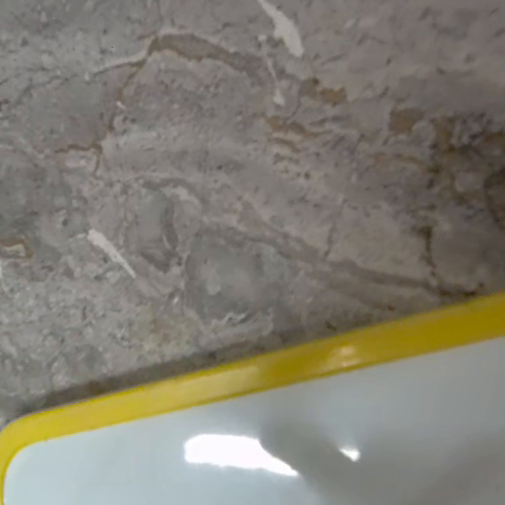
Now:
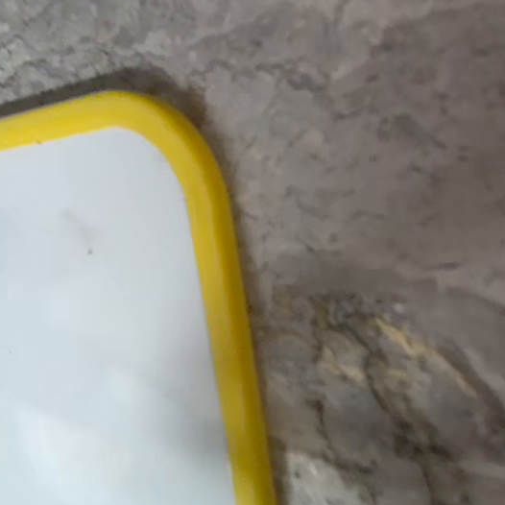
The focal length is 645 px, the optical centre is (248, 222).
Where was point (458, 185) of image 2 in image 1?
out of view
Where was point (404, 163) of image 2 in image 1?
out of view
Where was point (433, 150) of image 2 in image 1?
out of view
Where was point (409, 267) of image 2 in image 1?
out of view
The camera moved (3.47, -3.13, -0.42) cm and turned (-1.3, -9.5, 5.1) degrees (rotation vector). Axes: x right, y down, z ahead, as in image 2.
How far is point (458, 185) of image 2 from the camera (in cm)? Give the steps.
Match in image 1: out of view, so can't triangulate
Depth ≈ 8.4 cm
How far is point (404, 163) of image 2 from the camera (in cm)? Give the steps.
Match in image 1: out of view, so can't triangulate
Depth ≈ 8.7 cm
